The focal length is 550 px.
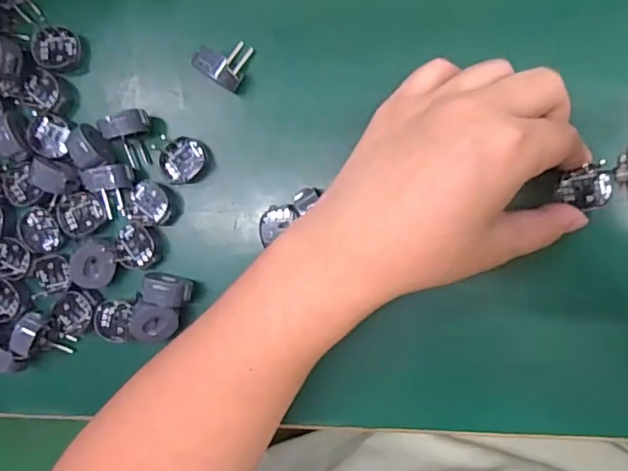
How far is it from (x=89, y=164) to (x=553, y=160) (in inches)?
9.96

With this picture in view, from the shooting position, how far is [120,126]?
0.317 meters

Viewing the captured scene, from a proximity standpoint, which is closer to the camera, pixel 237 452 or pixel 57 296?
pixel 237 452

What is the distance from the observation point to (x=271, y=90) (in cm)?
32.5

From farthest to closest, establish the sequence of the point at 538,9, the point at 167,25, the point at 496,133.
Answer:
the point at 167,25 → the point at 538,9 → the point at 496,133

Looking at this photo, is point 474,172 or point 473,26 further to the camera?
point 473,26

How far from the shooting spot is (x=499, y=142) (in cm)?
22.9

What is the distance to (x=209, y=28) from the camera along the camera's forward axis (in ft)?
1.073

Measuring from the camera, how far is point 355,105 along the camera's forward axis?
32.0 cm

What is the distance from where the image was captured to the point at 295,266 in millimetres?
252

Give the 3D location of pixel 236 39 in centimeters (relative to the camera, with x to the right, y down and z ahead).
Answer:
(-4.5, -11.5, 32.3)

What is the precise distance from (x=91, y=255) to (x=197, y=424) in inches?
4.98

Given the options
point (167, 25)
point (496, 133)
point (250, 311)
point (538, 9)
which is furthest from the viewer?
point (167, 25)

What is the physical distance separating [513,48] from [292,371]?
0.214 meters

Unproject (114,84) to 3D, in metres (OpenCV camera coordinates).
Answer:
(-0.123, -0.093, 0.340)

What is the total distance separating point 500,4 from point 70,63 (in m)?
0.256

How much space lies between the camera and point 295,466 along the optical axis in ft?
1.356

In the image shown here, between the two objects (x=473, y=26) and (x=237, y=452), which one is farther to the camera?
(x=473, y=26)

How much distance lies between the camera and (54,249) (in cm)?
34.0

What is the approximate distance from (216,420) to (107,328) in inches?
4.40

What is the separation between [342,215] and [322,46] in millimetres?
120

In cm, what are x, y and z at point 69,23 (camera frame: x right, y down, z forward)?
(-15.0, -13.0, 33.7)

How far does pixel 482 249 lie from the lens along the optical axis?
0.251 m
